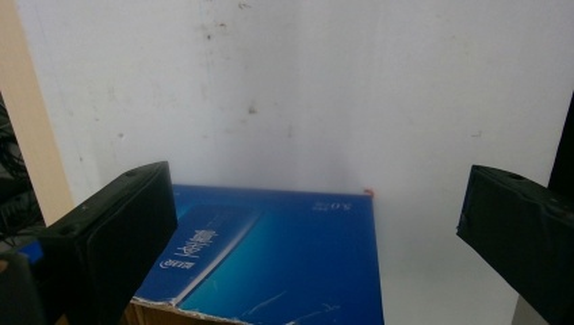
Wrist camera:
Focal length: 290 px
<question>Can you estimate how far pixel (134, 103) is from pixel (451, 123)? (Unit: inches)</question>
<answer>11.9 in or so.</answer>
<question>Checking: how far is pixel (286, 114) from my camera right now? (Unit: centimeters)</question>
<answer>That's 27.3 cm.</answer>
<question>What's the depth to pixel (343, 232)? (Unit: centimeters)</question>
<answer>That's 22.0 cm.</answer>
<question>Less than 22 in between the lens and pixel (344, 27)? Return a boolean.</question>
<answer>True</answer>
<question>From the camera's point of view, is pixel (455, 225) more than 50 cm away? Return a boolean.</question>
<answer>False</answer>
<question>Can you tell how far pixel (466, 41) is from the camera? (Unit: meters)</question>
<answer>Maybe 0.225 m.</answer>
